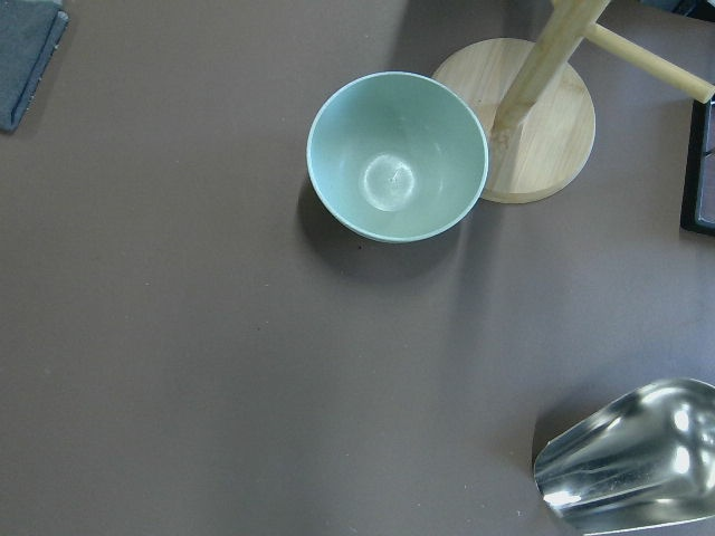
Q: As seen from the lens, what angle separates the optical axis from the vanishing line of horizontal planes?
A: Approximately 78 degrees
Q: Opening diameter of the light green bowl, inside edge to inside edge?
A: Approximately 13 cm
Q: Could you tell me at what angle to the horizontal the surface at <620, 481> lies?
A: Approximately 12 degrees
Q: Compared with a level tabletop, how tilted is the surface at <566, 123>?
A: Approximately 1 degree
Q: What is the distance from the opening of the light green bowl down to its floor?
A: Approximately 5 cm
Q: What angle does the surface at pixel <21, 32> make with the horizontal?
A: Approximately 3 degrees
